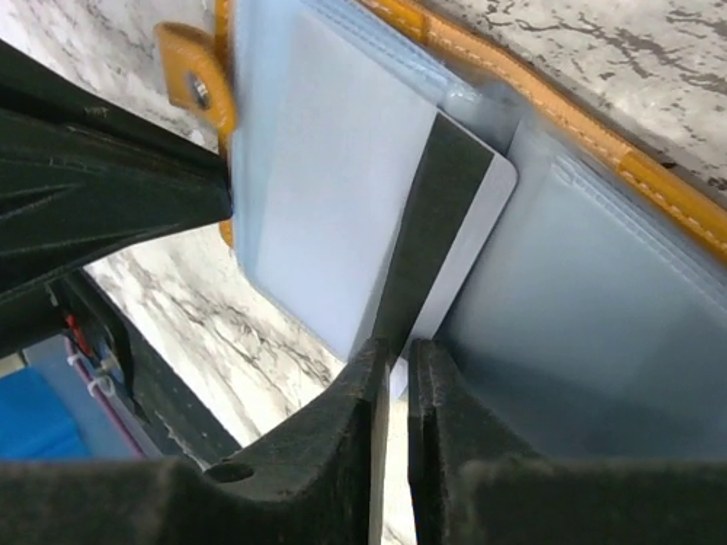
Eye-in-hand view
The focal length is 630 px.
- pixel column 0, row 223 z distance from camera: 163 millimeters
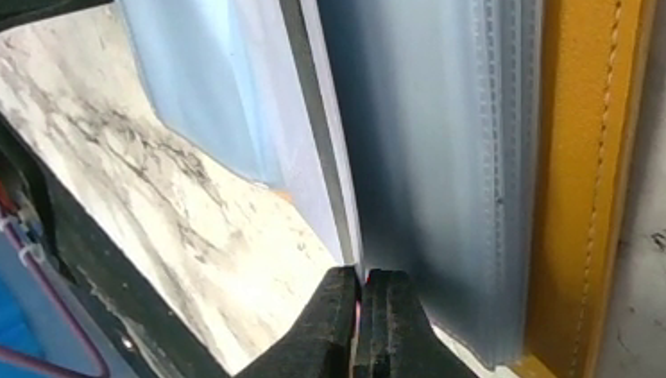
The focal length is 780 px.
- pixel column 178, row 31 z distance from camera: 183 millimeters
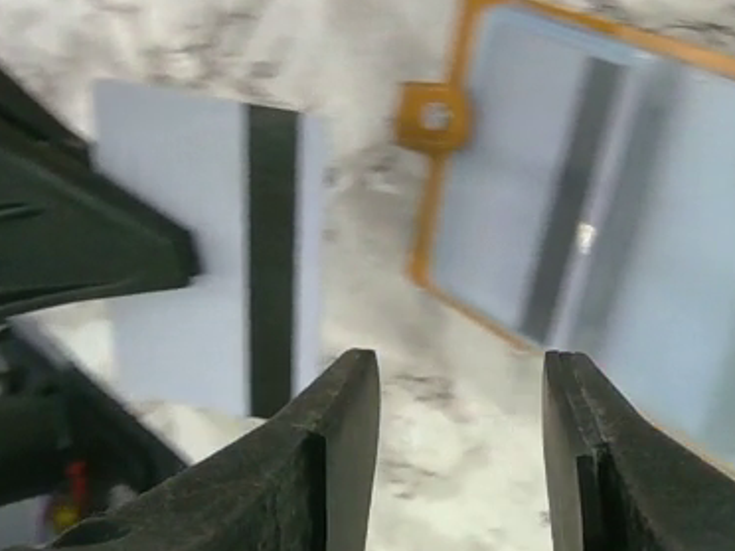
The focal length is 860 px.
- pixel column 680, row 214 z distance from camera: 214 millimeters
